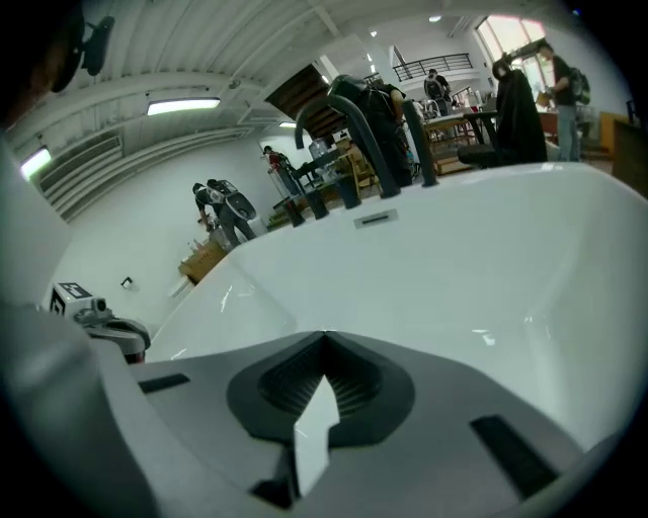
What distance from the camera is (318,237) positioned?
1.402ft

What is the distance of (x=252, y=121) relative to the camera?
2.577m

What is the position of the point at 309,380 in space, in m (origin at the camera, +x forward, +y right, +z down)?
(0.082, -0.009, 0.080)

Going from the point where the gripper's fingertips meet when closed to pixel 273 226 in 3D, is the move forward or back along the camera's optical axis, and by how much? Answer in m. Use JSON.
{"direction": "forward", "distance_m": 3.200}

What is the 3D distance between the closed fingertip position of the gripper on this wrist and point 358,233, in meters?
0.301

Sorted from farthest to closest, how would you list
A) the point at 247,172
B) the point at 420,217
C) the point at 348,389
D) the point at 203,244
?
the point at 247,172, the point at 203,244, the point at 420,217, the point at 348,389

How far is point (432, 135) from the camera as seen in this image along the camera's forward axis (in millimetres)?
1370

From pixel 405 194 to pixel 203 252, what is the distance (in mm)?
2289

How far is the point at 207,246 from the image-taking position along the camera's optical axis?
178.8cm

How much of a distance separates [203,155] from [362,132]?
3665 millimetres

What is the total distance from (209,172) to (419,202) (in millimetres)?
3627

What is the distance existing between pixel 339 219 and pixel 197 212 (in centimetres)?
308.9

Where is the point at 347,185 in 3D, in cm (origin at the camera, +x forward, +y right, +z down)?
(36.0, 6.3, -17.9)

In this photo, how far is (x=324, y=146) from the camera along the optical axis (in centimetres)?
291.2

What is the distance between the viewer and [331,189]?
2612 millimetres

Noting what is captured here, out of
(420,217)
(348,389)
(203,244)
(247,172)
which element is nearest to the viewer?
(348,389)

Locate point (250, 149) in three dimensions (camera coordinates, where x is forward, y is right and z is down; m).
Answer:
(3.138, -1.802, -2.698)

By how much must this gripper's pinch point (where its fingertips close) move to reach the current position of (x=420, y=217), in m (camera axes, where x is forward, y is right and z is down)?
(0.175, 0.211, -0.137)

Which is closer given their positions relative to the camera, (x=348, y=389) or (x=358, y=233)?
(x=348, y=389)

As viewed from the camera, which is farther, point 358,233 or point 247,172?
point 247,172

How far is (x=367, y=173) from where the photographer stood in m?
2.494

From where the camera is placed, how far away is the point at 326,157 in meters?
2.046

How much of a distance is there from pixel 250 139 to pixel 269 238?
4.258 metres

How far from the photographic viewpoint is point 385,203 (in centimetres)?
31.9

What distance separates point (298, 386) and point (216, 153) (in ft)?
13.165

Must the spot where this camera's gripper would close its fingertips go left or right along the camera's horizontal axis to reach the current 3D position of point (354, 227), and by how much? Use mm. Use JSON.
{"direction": "right", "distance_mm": 86}
